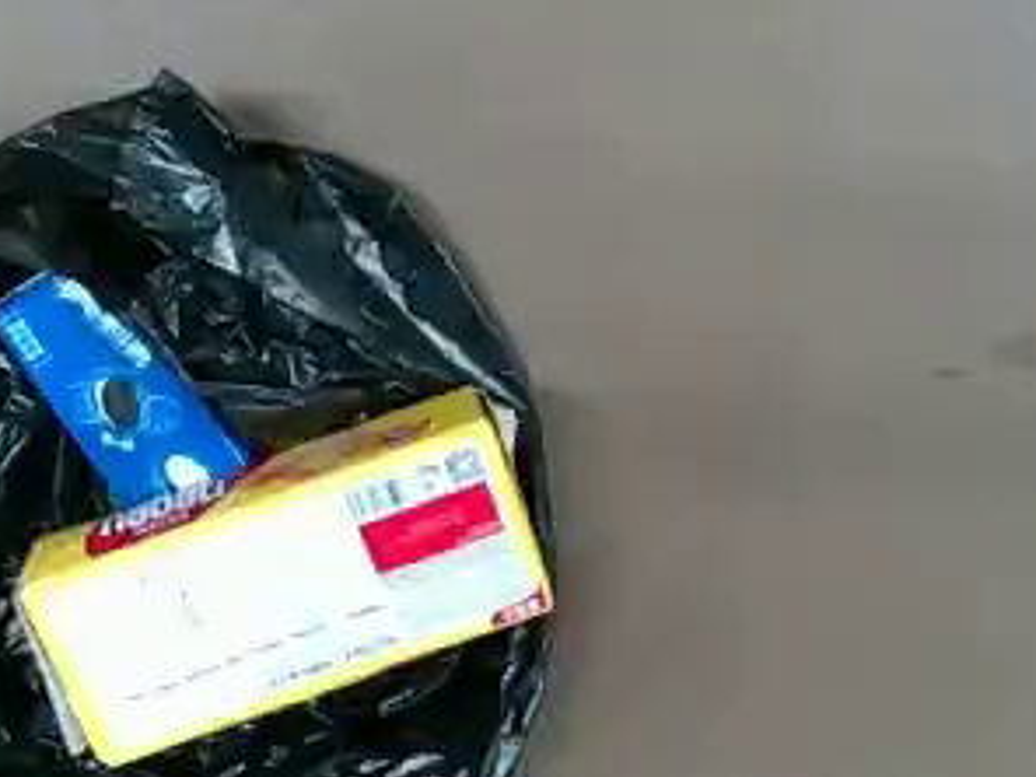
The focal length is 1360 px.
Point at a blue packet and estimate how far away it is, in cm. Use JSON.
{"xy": [117, 390], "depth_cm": 55.4}
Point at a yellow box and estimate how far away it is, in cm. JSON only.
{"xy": [194, 614], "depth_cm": 54.6}
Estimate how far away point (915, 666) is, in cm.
64.8
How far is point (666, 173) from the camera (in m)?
0.594
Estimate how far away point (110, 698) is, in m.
0.554
